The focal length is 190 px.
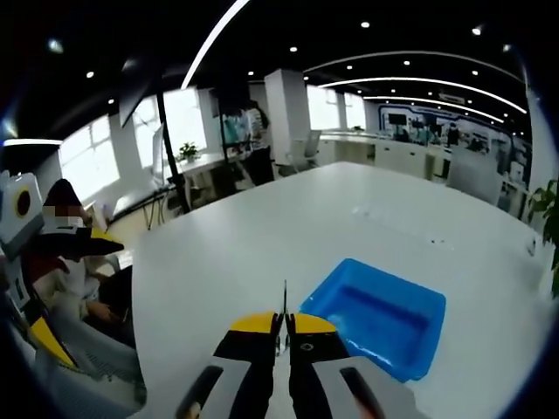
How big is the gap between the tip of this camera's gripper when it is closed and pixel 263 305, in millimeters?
154

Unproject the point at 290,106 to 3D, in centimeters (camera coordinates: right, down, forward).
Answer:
(17.1, -230.3, 315.2)

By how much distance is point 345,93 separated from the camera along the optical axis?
4.492 meters

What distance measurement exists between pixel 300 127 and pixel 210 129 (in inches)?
77.81

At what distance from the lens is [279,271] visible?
32.5 cm

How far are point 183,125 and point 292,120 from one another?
2.311 m

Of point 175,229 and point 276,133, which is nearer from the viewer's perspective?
point 175,229

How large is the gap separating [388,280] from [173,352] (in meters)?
0.320

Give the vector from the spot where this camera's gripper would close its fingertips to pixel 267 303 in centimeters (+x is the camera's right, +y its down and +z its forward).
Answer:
(-2.6, 6.2, 13.8)

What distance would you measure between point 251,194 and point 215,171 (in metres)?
1.975

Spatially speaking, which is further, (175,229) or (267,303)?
(175,229)

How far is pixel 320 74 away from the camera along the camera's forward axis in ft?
10.774

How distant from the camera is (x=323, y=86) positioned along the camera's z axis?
4.079m

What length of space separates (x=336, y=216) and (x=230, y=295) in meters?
0.327

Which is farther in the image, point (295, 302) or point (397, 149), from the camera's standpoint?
point (397, 149)

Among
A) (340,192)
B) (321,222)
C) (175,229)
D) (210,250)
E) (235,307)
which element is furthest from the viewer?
(340,192)

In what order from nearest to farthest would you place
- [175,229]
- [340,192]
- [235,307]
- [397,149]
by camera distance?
[235,307], [175,229], [340,192], [397,149]

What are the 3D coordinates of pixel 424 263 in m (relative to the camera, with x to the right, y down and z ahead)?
(0.276, 0.078, 0.274)

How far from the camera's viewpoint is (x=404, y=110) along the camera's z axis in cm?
419.0

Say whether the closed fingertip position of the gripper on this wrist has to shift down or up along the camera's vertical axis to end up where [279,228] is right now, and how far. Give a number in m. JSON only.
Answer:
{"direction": "up", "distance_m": 0.048}

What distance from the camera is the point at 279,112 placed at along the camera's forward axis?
3.257 m

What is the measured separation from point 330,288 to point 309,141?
7.033 ft

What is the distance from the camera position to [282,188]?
720mm

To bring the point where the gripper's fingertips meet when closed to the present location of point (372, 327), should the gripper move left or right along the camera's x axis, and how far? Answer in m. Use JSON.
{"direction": "right", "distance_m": 0.117}

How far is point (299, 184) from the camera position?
2.420 ft

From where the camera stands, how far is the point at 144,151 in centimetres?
282.5

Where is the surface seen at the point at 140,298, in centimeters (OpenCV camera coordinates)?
(-28.7, 15.5, 27.0)
